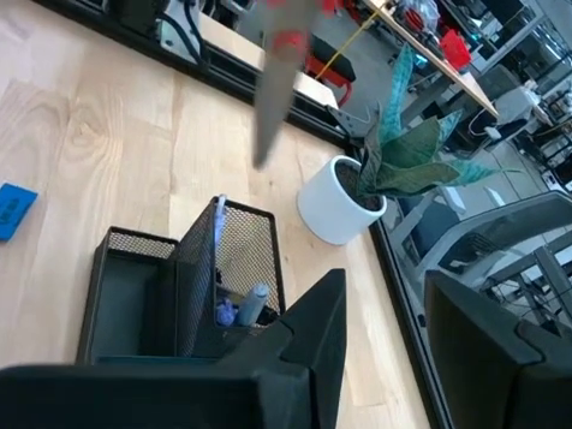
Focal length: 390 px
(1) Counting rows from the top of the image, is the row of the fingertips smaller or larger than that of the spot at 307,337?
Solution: smaller
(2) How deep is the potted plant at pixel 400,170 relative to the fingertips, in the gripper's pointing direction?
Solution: about 30.8 centimeters
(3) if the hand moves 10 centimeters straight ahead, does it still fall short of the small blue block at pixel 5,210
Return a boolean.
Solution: true
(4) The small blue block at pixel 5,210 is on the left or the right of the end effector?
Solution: left
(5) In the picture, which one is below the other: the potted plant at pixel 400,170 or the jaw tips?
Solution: the jaw tips
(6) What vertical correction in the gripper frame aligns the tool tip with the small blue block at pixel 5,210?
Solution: down by 3.3 centimeters
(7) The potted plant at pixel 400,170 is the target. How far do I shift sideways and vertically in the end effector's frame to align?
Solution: right by 4.8 centimeters, down by 4.1 centimeters
